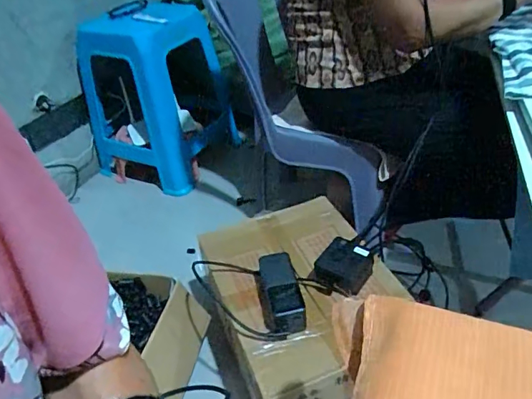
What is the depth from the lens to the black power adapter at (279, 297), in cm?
73.1
